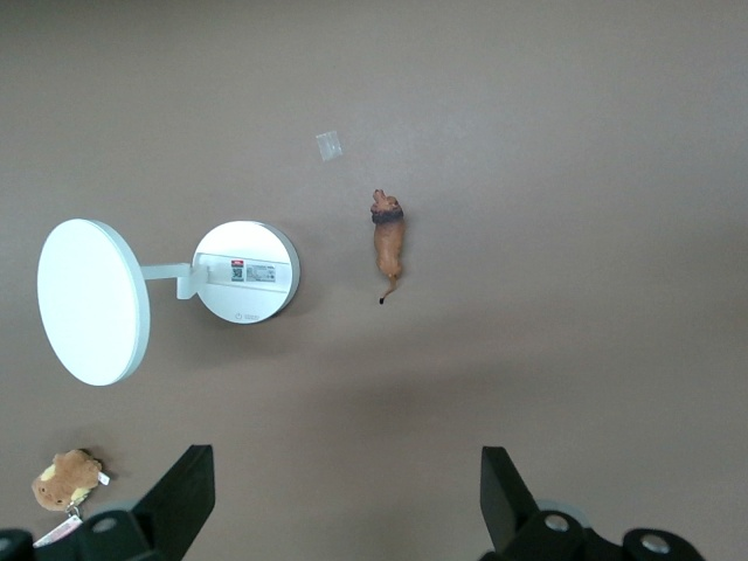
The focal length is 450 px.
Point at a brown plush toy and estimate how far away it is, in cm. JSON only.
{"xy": [68, 479], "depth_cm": 57.4}
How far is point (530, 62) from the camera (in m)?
0.50
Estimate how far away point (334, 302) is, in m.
0.55
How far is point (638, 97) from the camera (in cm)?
49.5
